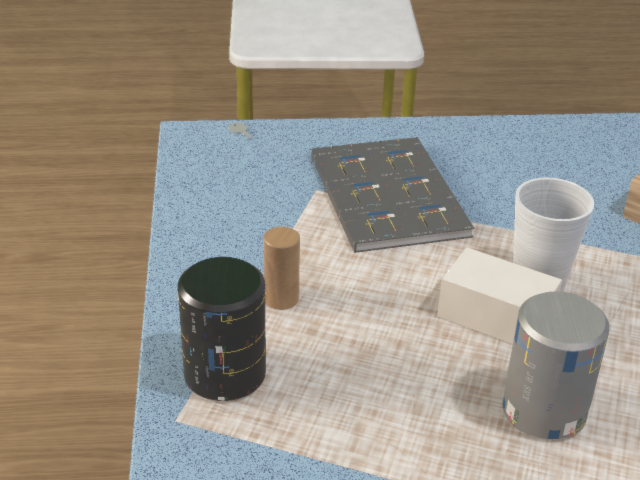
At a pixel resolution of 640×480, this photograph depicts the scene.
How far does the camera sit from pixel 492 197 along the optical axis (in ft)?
3.909

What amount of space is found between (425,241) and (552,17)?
2.724 metres

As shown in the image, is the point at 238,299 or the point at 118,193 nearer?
the point at 238,299

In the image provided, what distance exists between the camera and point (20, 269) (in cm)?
241.5

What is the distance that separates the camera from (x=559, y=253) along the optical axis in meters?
0.996

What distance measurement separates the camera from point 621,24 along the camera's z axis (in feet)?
11.807

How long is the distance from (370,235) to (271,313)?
0.154 meters

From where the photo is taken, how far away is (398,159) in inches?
48.36

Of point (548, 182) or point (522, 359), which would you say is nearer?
point (522, 359)

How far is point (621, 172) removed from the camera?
1.242 m

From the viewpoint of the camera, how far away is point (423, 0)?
3722 millimetres

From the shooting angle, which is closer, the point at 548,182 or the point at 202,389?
the point at 202,389

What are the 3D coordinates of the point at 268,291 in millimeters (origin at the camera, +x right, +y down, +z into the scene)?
(-50, 50, 1012)

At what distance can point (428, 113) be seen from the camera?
3059 mm

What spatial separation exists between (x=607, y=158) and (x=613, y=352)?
1.175ft

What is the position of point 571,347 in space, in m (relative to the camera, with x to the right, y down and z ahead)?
(0.199, 0.085, 0.826)

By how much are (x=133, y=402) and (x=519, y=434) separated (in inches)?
51.69
